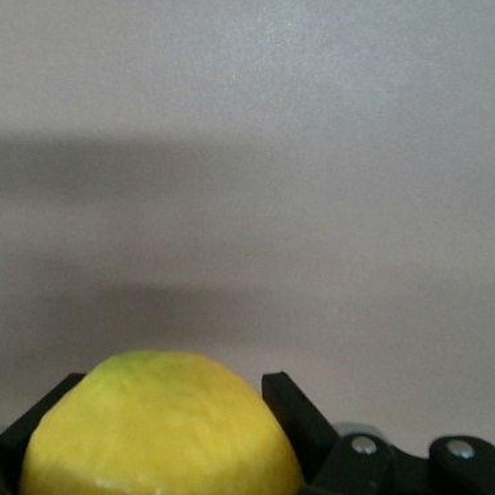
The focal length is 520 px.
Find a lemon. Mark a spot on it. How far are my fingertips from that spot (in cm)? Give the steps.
Where the fingertips would meet: pixel (180, 386), depth ≈ 16.4 cm
Lemon: pixel (162, 432), depth ≈ 9.7 cm
Forward = object depth - fingertip depth = 9.7 - 16.4 = -6.7 cm
Right of the fingertips ≈ 0.1 cm
Down from the fingertips ≈ -1.6 cm
Distance = sqrt(forward^2 + right^2 + down^2) = sqrt((-6.7)^2 + 0.1^2 + (-1.6)^2) = 6.9 cm
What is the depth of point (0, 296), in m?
0.260
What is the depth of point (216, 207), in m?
0.252
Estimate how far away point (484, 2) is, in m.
0.235
